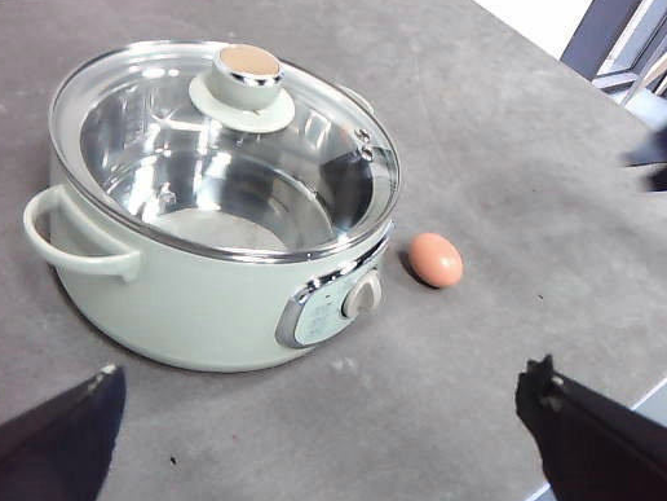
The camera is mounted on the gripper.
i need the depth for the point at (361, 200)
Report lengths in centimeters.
Roughly 44.4 centimeters
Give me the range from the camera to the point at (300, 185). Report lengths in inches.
Roughly 20.5 inches
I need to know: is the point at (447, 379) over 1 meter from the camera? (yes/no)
No
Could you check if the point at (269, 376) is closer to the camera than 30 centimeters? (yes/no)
No
